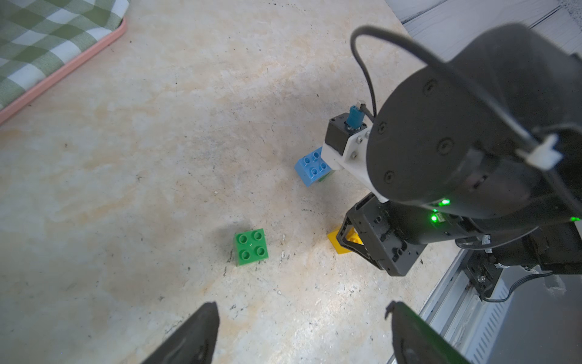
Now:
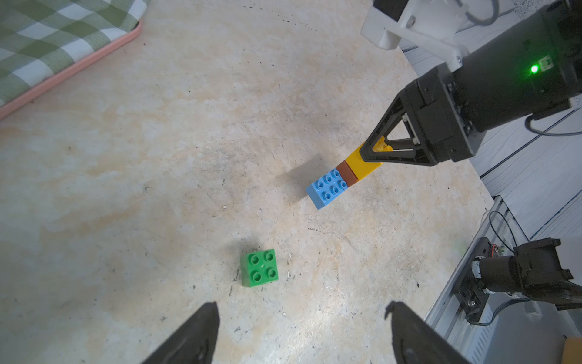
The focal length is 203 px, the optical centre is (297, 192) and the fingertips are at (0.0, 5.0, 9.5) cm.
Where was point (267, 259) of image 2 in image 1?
[256, 238]
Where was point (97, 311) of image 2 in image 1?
[99, 291]
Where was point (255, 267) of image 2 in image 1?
[244, 246]
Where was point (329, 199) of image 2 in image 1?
[316, 174]
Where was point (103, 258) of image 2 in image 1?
[102, 244]
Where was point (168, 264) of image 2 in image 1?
[163, 248]
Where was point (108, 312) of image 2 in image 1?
[110, 292]
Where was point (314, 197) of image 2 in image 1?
[303, 177]
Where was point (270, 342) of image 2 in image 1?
[266, 319]
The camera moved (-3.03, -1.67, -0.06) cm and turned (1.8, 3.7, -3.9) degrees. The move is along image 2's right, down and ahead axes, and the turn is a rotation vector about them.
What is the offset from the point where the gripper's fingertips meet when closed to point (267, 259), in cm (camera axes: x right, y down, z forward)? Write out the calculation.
Match in image 1: (256, 238)
Lens distortion: small
With the camera's turn undone = (256, 238) rotated by (-1.8, -3.7, 3.9) degrees = (238, 242)
Shift in x = 238 − 267 = -29 px
Pixels from centre = 238 − 297 = -59 px
Depth = (focal length × move right − pixels from centre × move ahead) / shift = (203 × (-3.03) − (-59) × (-0.06)) / (-29) = (-615.09 − 3.54) / (-29) = -618.63 / (-29) = 21.3 cm
Right of the camera ≈ -3.2 cm
Down from the camera ≈ 6.6 cm
Offset = (right, down, depth) − fingertips = (-3.2, 6.6, 21.3) − (0.0, 5.0, 9.5) = (-3.2, 1.6, 11.8) cm
Between the fingers? no
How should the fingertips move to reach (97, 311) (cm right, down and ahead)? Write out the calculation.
Match in image 1: (99, 291)
Lens distortion: small
With the camera's turn undone = (99, 291) rotated by (-1.8, -3.7, 3.9) degrees = (61, 291)
Shift in x = 61 − 97 = -36 px
Pixels from centre = 61 − 297 = -236 px
Depth = (focal length × move right − pixels from centre × move ahead) / shift = (203 × (-3.03) − (-236) × (-0.06)) / (-36) = (-615.09 − 14.16) / (-36) = -629.25 / (-36) = 17.5 cm
Right of the camera ≈ -17.4 cm
Down from the camera ≈ 9.5 cm
Offset = (right, down, depth) − fingertips = (-17.4, 9.5, 17.5) − (0.0, 5.0, 9.5) = (-17.4, 4.5, 8.0) cm
Between the fingers? no
